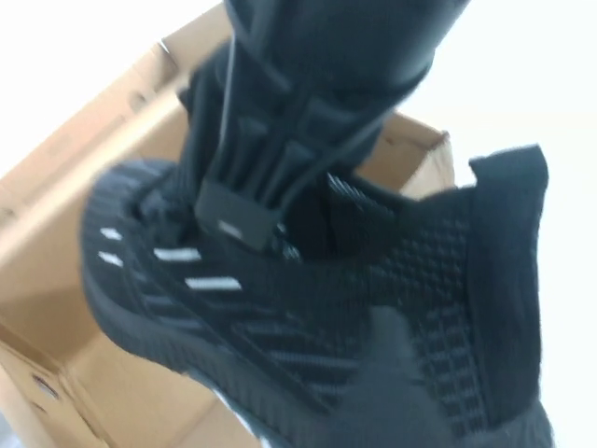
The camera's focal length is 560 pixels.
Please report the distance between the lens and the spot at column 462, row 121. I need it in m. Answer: 0.553
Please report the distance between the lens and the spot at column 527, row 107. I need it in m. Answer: 0.540
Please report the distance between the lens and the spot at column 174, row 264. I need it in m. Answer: 0.221
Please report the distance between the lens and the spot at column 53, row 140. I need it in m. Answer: 0.624
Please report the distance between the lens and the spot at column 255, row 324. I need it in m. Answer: 0.204
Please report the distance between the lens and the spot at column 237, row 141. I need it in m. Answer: 0.176
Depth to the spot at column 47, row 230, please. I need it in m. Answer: 0.440
